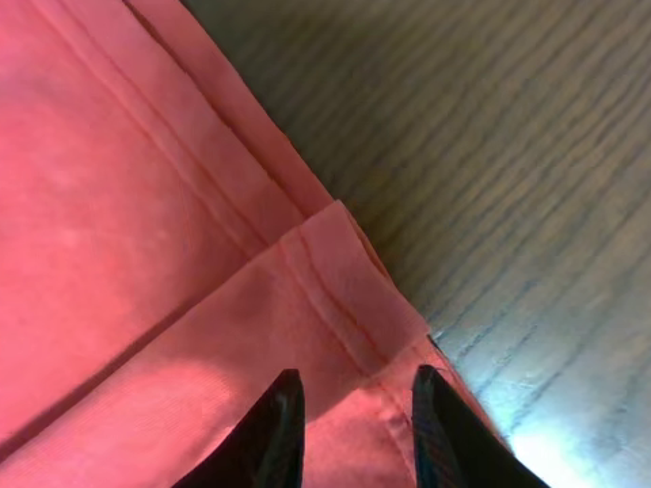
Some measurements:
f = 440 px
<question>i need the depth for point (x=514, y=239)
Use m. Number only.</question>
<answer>0.115</answer>
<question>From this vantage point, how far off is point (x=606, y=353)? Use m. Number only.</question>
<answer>0.115</answer>
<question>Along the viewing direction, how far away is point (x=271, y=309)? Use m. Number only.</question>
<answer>0.121</answer>
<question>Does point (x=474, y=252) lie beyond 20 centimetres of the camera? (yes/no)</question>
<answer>no</answer>
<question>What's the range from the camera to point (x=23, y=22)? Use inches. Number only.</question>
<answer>4.9</answer>
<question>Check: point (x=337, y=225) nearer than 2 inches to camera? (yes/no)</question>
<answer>no</answer>
